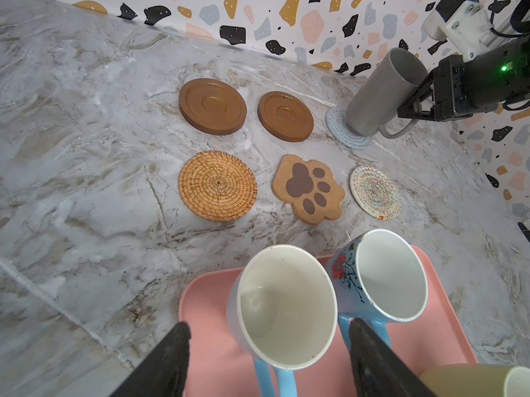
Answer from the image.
(1) Question for the scene: gripper goes 10 in ahead in its facing direction — is the flowered light blue mug at column 377, row 271 still beyond it?
[a] No
[b] Yes
Solution: a
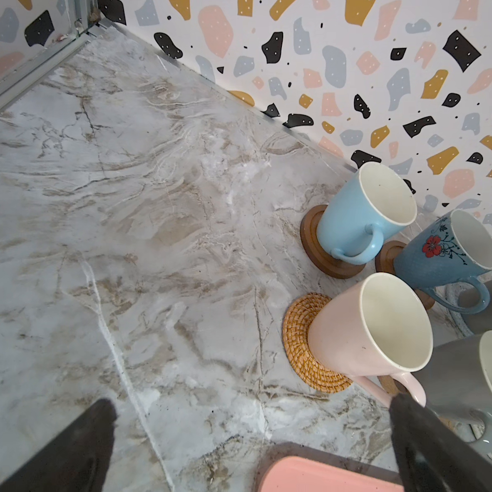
(2) Question for the scene: gripper goes 5.9 in ahead in its facing direction — is the blue mug at column 451, row 253 still beyond it?
[a] No
[b] Yes
Solution: b
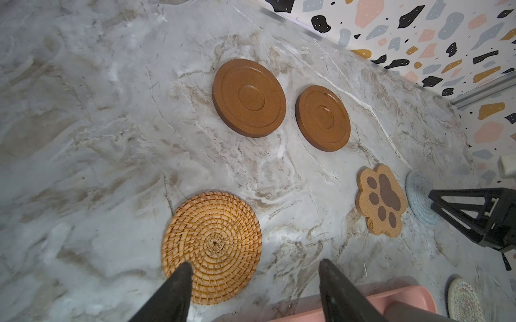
(3) Question for the scene: gripper goes 1.8 in ahead in its facing direction — is the pink tray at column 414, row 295 still beyond it?
[a] No
[b] Yes
Solution: b
